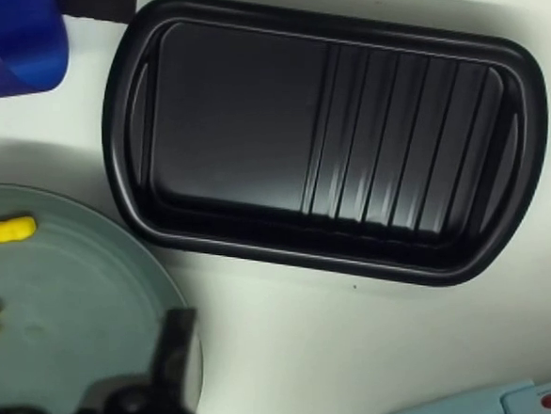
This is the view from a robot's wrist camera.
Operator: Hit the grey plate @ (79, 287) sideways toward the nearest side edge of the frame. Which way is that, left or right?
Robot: Left
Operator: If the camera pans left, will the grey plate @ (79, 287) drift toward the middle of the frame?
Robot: Yes
